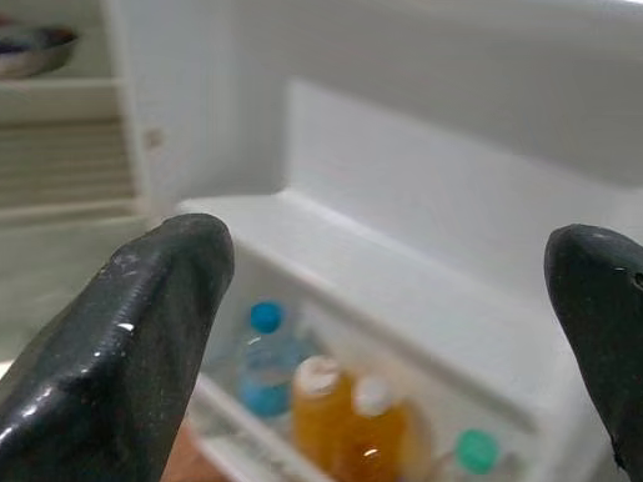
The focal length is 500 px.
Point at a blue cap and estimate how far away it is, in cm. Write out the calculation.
Pixel: (266, 314)
Edge pixels: (250, 317), (282, 317)
Apparent size = 282 - 250 = 32 px
Real size ≈ 3.0 cm
Distance = focal length * real size / apparent size = 500 * 3.0 / 32 = 46.9 cm
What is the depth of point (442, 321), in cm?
32.2
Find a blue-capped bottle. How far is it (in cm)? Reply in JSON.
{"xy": [266, 351], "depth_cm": 48.0}
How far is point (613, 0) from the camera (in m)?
0.17
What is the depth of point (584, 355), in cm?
8.9
